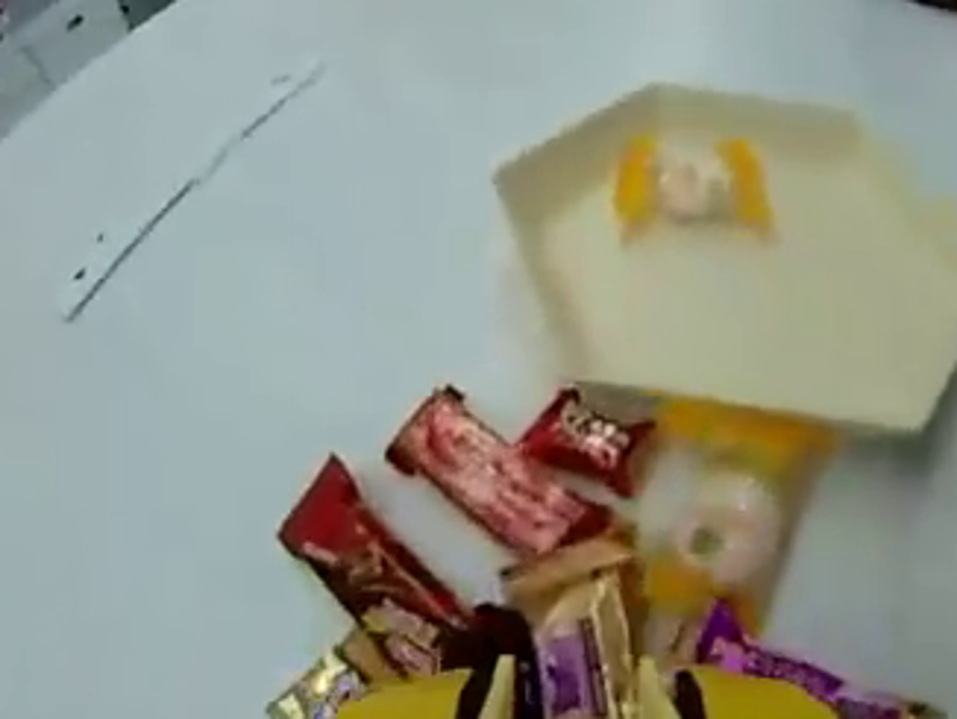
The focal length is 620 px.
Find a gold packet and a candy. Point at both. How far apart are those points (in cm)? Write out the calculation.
Gold packet: at (327, 685), depth ≈ 16.4 cm
Candy: at (488, 479), depth ≈ 19.5 cm
Difference in the image plane ≈ 7.8 cm
Depth difference = 19.5 - 16.4 = 3.1 cm
Straight-line distance = √(difference in the image plane² + depth difference²) = √(7.8² + 3.1²) = 8.4 cm
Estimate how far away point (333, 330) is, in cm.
25.5
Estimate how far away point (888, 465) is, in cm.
20.4
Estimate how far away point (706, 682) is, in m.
0.095
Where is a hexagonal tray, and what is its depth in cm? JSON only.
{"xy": [841, 315], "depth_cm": 23.9}
